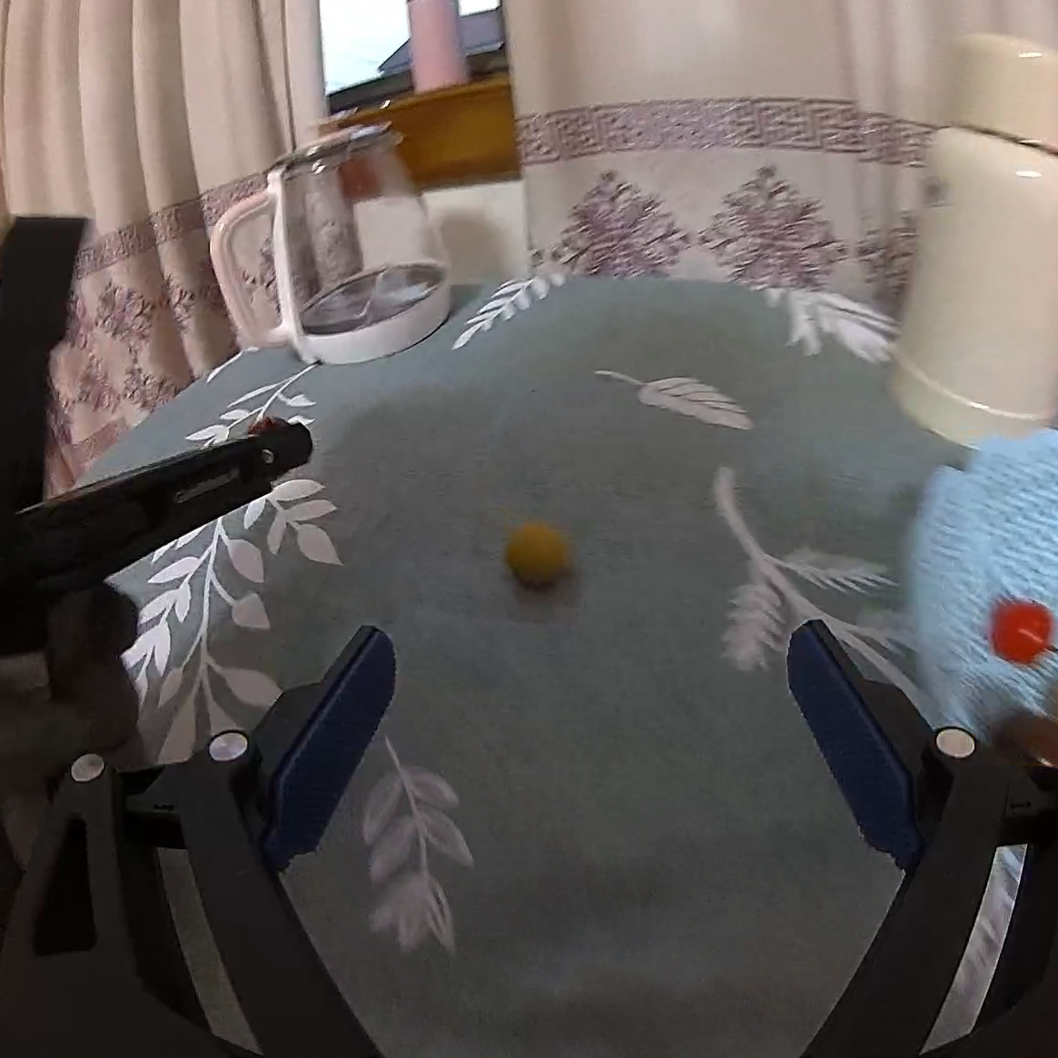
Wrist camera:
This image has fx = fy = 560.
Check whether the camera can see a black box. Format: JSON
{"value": false}
Point to a yellow fruit, then give the depth in cm. Format: JSON
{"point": [538, 552], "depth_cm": 22.2}
